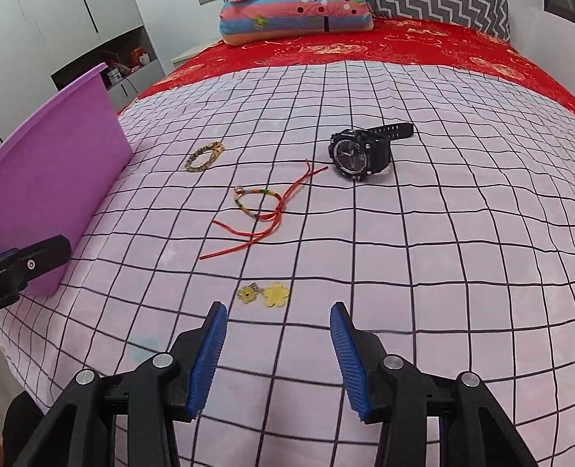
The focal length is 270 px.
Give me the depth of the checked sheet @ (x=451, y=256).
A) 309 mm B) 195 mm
B)
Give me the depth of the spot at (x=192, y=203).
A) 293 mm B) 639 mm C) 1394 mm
A)
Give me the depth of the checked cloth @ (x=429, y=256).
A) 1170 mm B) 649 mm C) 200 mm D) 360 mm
C)
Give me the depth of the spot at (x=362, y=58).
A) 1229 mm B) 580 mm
B)
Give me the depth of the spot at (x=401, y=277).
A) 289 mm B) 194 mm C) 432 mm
B)
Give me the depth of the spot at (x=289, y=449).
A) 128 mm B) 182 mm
A)
